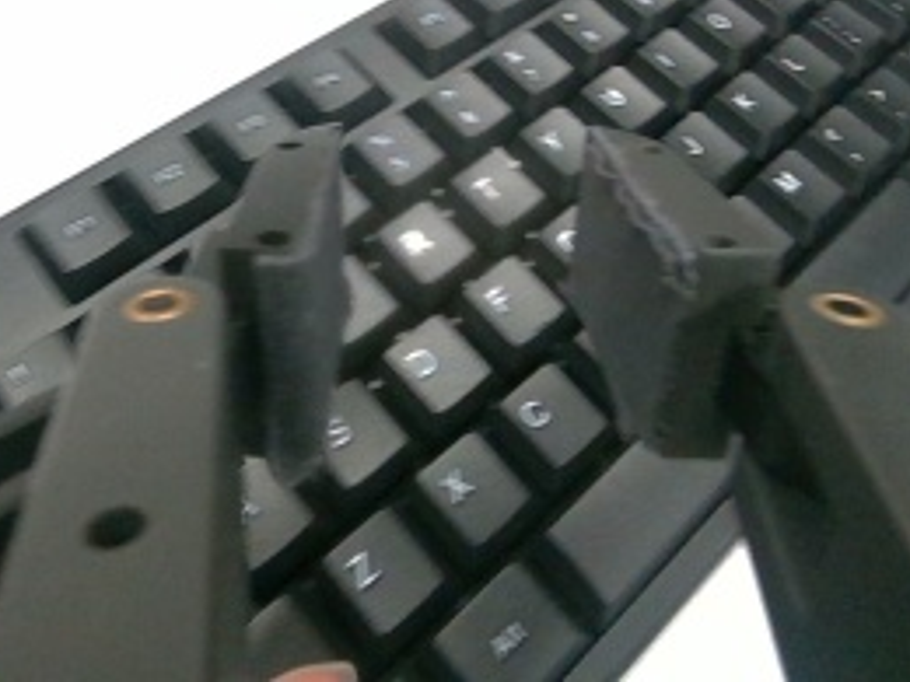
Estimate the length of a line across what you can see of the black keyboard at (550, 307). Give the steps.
Real span ≈ 13.1 cm
Endpoints: (382, 4), (702, 579)
Span in pixels = √((702 - 382)² + (579 - 4)²) = 658 px
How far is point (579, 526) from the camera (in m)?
0.120
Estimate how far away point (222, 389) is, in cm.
6.6
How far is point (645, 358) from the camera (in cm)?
8.8
